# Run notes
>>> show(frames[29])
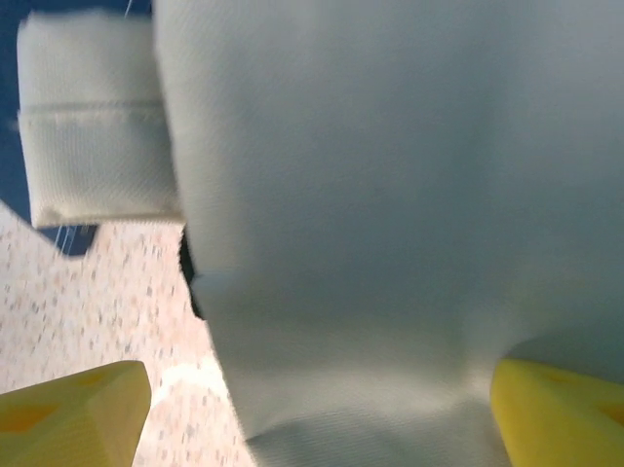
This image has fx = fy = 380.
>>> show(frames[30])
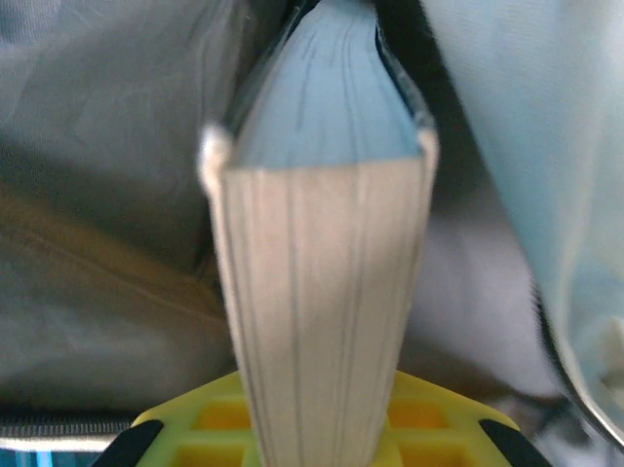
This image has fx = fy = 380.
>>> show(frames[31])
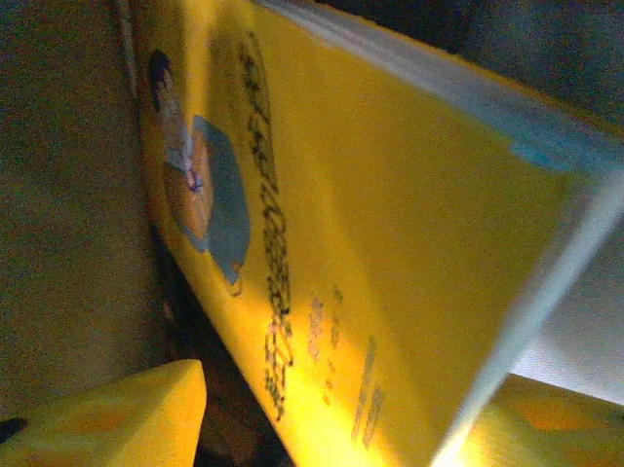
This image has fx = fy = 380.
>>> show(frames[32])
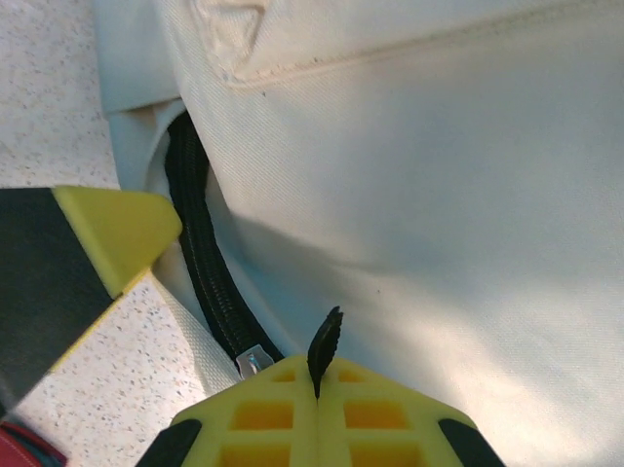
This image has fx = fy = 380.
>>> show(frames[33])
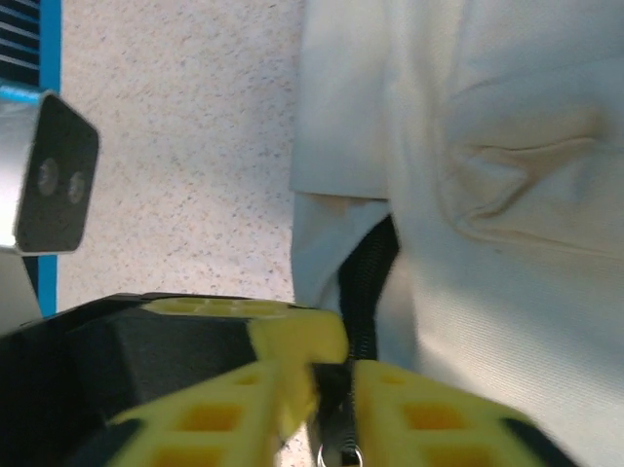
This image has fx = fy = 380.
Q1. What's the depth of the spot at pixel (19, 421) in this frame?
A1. ~8.5 cm

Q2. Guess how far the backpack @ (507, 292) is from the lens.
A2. ~17.8 cm

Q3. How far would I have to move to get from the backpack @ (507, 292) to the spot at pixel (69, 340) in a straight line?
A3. ~17.4 cm

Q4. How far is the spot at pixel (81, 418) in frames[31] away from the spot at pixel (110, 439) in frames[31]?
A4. ~1.4 cm

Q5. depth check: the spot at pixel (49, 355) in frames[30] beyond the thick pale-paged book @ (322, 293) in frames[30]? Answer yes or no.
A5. Yes

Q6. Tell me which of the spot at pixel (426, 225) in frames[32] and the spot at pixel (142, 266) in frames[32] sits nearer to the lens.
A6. The spot at pixel (142, 266) in frames[32]

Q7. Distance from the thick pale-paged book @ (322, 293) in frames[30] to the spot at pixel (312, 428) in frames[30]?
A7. ~2.0 cm

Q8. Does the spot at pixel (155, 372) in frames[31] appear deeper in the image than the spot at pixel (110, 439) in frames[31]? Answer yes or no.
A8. Yes

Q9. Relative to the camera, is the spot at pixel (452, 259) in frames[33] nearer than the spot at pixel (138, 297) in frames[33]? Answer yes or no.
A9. No

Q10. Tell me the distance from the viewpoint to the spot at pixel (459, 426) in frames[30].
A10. ~6.1 cm

